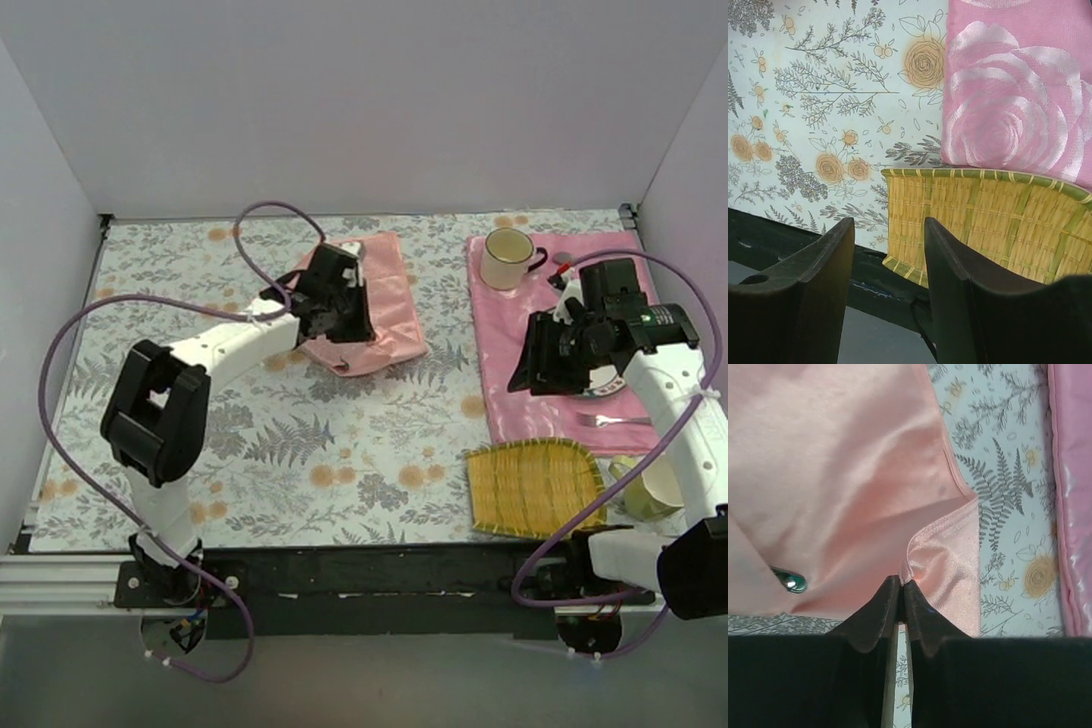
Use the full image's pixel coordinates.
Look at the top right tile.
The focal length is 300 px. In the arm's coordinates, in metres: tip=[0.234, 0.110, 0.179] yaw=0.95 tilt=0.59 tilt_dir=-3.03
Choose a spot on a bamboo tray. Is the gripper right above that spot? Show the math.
Bamboo tray: pixel (997, 227)
Where the gripper would land: (953, 145)
Gap right in the image ~ 0.048 m
Gap up in the image ~ -0.089 m
Image right, in the arm's axes = (cos(yaw), sin(yaw)) = (cos(0.95), sin(0.95)) = (0.582, 0.813)
Image up, in the arm's axes = (-sin(yaw), cos(yaw)) = (-0.813, 0.582)
Move = gap right * image right + gap up * image up = 0.048 * (0.582, 0.813) + (-0.089) * (-0.813, 0.582) = (0.100, -0.013) m
New position = tip + move = (0.234, 0.110) + (0.100, -0.013) = (0.334, 0.097) m
Length of the move = sqrt(0.100**2 + (-0.013)**2) = 0.101 m
Lined up (within 0.02 m)? 0.101 >= 0.02, so no
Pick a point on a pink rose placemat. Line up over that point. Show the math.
Pink rose placemat: pixel (1027, 105)
Where the gripper would land: (953, 145)
Gap right in the image ~ 0.054 m
Gap up in the image ~ 0.036 m
Image right, in the arm's axes = (cos(yaw), sin(yaw)) = (cos(0.95), sin(0.95)) = (0.582, 0.813)
Image up, in the arm's axes = (-sin(yaw), cos(yaw)) = (-0.813, 0.582)
Move = gap right * image right + gap up * image up = 0.054 * (0.582, 0.813) + 0.036 * (-0.813, 0.582) = (0.002, 0.065) m
New position = tip + move = (0.234, 0.110) + (0.002, 0.065) = (0.236, 0.175) m
Length of the move = sqrt(0.002**2 + 0.065**2) = 0.065 m
Lined up already (within 0.02 m)? 0.065 >= 0.02, so no
